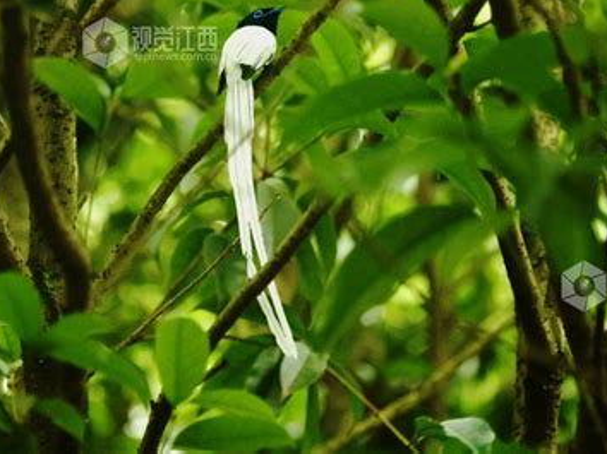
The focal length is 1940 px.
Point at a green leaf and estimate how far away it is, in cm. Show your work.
Pixel: (383, 266)
Endpoints: (311, 331), (455, 206)
Size in the image = sqrt((455 - 311)^2 + (331 - 206)^2) = 191 px
Actual size ≈ 15.0 cm
Depth = focal length * actual size / size in the image = 1940 * 15.0 / 191 = 152.4 cm
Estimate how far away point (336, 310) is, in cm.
149.9
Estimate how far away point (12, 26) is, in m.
1.586
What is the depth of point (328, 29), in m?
2.190
